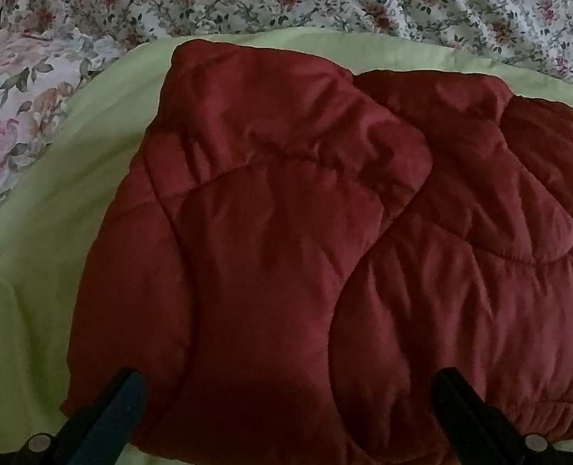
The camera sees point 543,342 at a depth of 5 inches.
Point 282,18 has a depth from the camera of 18 inches.
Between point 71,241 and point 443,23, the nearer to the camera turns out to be point 71,241.
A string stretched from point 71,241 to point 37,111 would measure 10 inches.
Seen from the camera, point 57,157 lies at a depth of 14 inches.
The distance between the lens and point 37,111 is 15 inches.
